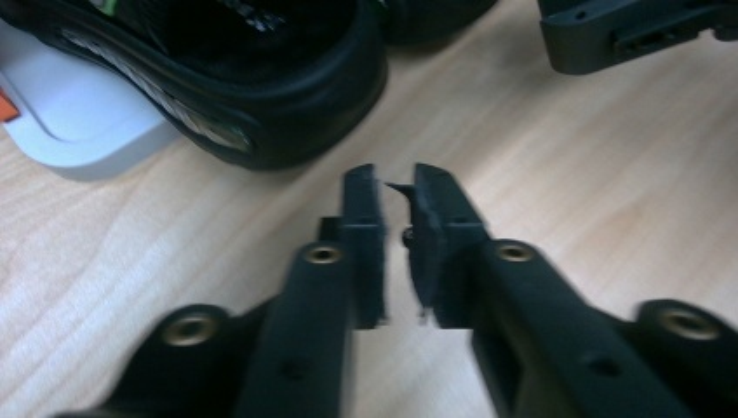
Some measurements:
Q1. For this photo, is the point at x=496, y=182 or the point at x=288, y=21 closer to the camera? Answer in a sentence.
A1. The point at x=288, y=21 is closer to the camera.

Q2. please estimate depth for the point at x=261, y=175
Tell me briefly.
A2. 14.4 cm from the camera.

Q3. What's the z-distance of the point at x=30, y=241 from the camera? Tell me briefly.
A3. 12.8 cm.

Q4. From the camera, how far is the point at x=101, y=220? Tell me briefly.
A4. Depth: 13.2 cm.

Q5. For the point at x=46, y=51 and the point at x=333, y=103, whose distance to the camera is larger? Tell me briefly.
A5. the point at x=46, y=51

